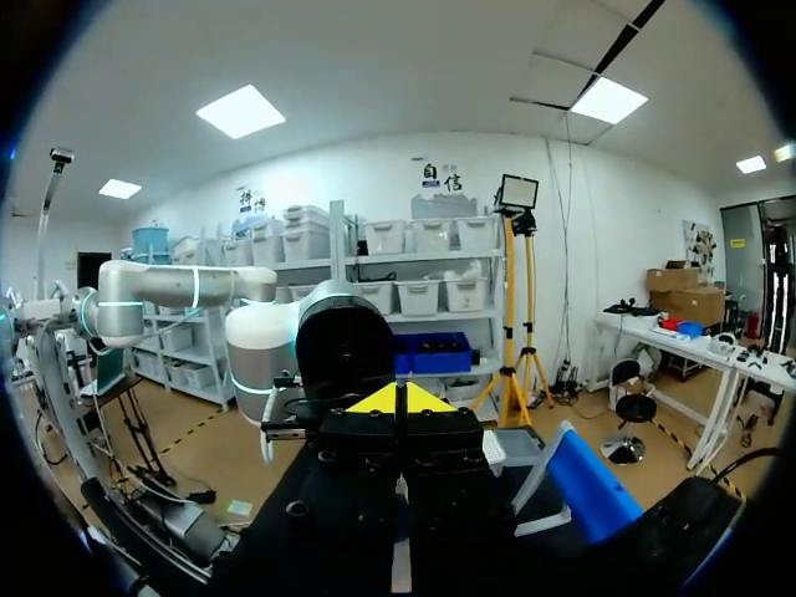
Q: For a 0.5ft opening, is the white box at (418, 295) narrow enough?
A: No
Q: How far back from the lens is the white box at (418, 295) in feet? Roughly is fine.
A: 6ft
